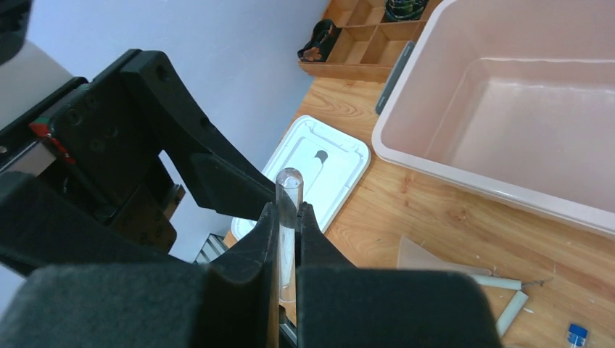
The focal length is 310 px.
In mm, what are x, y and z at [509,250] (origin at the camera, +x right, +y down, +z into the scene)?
(237, 90, 357)

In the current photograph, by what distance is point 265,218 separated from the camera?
0.395 feet

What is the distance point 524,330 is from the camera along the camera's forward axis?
0.323m

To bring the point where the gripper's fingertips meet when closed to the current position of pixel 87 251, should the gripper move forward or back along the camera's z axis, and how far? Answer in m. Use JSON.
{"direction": "back", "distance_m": 0.043}

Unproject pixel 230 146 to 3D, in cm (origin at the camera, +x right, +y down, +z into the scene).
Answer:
(-4.0, -1.4, 16.9)

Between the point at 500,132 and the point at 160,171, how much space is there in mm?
413

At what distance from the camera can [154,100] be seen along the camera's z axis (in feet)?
0.467

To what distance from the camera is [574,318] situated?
30.4 centimetres

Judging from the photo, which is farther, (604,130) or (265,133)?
(265,133)

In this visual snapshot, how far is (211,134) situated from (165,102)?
0.027m

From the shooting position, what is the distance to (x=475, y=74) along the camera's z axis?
0.431m

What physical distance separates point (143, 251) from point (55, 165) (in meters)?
0.049

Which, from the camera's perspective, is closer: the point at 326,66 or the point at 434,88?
the point at 434,88

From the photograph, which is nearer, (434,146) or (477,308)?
(477,308)

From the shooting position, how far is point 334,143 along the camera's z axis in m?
0.585

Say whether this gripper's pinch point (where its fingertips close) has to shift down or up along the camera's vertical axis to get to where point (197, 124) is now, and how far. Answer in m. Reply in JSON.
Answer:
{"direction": "up", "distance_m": 0.044}

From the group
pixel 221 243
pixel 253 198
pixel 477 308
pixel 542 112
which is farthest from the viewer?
pixel 221 243

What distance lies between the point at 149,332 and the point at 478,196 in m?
0.440

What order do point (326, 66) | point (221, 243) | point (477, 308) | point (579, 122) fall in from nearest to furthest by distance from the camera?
point (477, 308) → point (579, 122) → point (326, 66) → point (221, 243)

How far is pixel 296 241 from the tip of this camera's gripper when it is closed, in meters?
0.051

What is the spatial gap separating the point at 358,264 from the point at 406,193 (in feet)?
0.422

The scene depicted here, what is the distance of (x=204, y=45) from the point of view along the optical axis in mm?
575

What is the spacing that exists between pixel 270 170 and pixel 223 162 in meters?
0.508

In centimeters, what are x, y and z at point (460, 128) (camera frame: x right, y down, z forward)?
(22.2, -6.2, 44.0)

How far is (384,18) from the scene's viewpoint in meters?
0.560

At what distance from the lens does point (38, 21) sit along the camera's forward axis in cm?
43.0

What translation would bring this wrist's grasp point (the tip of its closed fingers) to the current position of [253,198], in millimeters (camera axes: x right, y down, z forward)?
(-23, -5, 26)
